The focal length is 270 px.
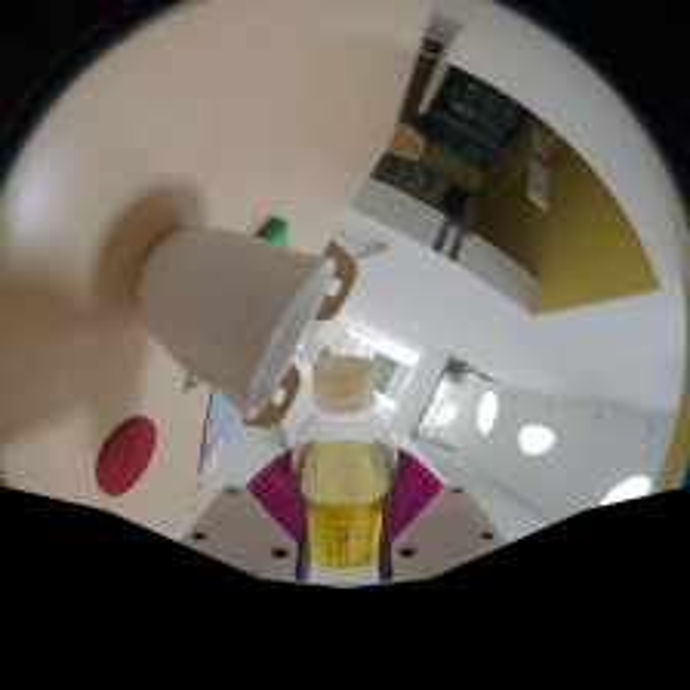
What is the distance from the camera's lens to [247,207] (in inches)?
8.91

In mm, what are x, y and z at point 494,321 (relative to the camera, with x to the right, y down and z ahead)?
(2684, -403, 4330)

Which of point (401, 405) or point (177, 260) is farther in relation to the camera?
point (401, 405)

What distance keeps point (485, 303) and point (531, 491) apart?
4.534 m

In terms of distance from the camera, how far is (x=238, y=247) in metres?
0.133

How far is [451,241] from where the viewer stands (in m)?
3.807

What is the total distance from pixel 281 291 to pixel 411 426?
276.39 inches

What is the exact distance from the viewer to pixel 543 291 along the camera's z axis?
3449mm

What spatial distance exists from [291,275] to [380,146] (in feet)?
2.308

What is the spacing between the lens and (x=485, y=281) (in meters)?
3.729

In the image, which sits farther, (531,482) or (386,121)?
(531,482)

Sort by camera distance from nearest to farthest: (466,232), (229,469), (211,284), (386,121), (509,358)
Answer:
(211,284)
(386,121)
(229,469)
(466,232)
(509,358)

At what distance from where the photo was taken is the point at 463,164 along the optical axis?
592.8 cm

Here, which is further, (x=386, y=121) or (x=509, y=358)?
(x=509, y=358)

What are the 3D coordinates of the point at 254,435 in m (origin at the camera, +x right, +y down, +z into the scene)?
(-1.273, 1.278, 3.466)

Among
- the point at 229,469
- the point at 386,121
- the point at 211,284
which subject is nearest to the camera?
the point at 211,284

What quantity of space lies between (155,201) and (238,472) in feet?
9.631

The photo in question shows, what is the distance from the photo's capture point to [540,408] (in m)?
5.089

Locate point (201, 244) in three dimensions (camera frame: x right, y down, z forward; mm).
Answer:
(-82, -57, 130)

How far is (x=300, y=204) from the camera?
354 millimetres

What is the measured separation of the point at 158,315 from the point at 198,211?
87mm

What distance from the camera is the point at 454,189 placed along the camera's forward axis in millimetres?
5969

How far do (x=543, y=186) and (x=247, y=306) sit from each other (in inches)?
211.98
